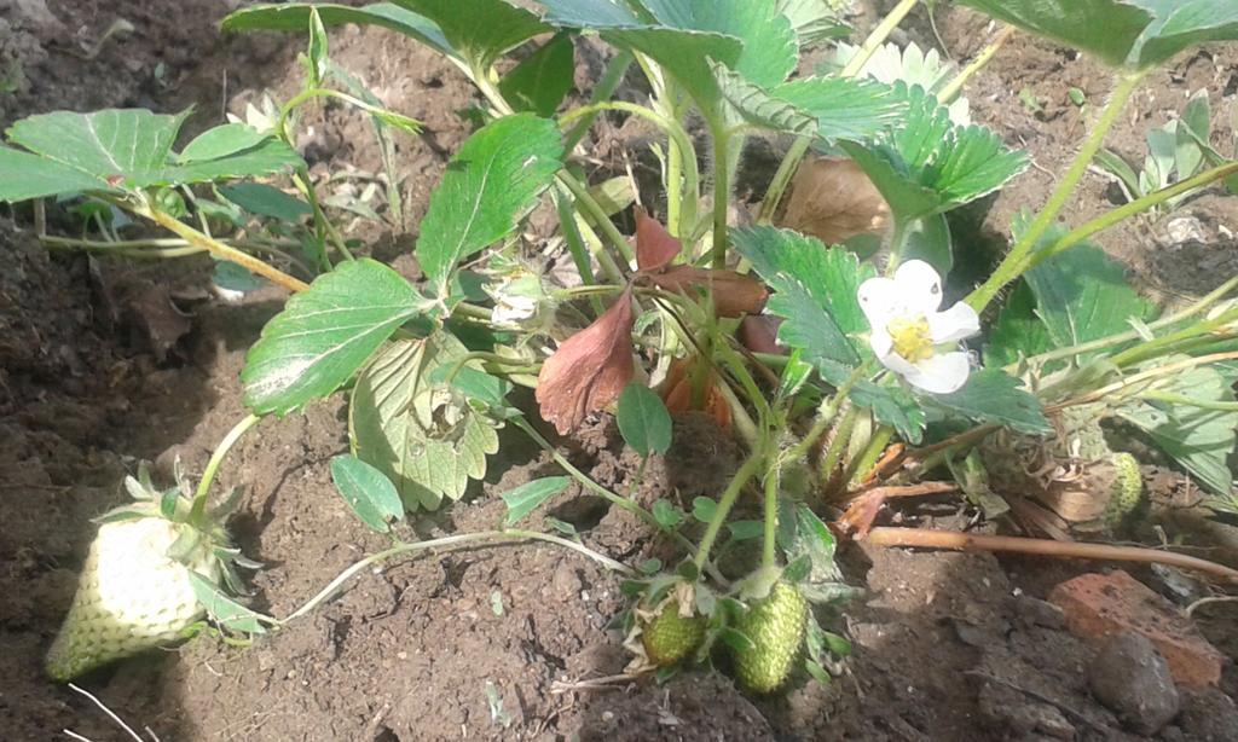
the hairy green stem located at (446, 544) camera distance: 23.2 centimetres
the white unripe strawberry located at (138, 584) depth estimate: 21.6 centimetres
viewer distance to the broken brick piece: 24.0 centimetres
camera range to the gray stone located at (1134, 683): 22.1 centimetres
